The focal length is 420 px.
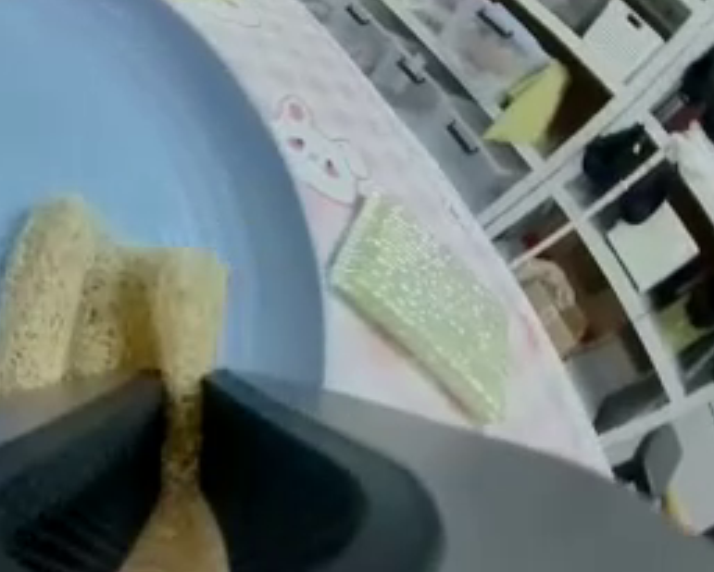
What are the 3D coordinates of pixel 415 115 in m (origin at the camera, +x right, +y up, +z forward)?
(0.309, 0.779, 1.958)

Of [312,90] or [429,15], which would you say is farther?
[429,15]

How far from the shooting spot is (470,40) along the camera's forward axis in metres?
1.631

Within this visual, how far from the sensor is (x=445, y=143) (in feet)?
6.024

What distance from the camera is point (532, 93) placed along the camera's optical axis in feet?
5.372

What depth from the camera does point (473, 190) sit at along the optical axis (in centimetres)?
185.0

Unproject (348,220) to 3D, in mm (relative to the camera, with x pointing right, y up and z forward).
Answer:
(-4, 37, 251)

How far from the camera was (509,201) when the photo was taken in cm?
177.6

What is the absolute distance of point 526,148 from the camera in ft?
5.658

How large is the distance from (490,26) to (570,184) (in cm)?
68.5

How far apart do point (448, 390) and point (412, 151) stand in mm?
218

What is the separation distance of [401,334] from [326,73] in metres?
0.247

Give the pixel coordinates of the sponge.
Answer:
(95, 312)

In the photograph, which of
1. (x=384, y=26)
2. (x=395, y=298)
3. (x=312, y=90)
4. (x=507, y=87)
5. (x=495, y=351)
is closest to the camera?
(x=395, y=298)

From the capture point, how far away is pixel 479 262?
1.133 ft

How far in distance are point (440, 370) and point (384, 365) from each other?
30 mm

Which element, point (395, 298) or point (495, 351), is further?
point (495, 351)

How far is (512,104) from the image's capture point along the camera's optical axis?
65.54 inches
